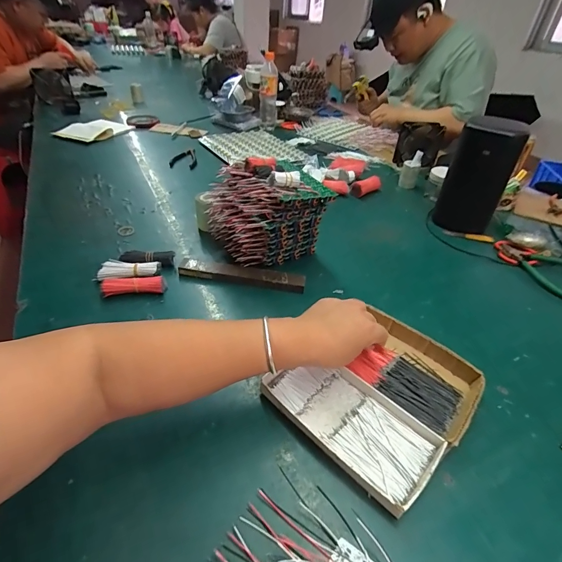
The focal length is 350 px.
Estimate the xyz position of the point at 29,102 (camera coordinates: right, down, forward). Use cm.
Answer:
(-130.7, -92.5, 180.5)

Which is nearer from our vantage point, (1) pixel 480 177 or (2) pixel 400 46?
(1) pixel 480 177

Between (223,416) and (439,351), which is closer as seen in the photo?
(223,416)

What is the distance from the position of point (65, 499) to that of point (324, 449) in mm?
241

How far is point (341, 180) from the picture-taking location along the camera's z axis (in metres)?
0.84

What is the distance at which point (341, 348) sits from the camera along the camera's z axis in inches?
14.44

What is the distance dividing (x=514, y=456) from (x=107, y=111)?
1537 millimetres

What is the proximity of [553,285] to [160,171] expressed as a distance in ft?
2.97

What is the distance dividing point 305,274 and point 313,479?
323 millimetres

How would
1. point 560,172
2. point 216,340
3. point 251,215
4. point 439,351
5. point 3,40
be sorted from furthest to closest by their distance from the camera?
point 560,172 > point 3,40 > point 251,215 > point 439,351 > point 216,340

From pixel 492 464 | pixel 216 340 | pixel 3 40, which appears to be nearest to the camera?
pixel 216 340

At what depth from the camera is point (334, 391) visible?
1.359ft

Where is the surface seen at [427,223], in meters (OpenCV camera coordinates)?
(0.317, -0.126, 0.757)

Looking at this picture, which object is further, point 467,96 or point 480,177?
point 467,96

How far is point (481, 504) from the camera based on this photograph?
0.33 m

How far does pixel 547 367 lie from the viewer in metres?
0.47

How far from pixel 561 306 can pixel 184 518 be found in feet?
2.02

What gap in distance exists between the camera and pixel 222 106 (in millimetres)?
1248

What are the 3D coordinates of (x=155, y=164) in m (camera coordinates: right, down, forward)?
(-0.345, -0.320, 0.955)

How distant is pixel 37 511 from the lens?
11.77 inches

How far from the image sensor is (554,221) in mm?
786

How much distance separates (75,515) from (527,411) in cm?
48.4

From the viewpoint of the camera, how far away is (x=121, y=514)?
0.30 meters
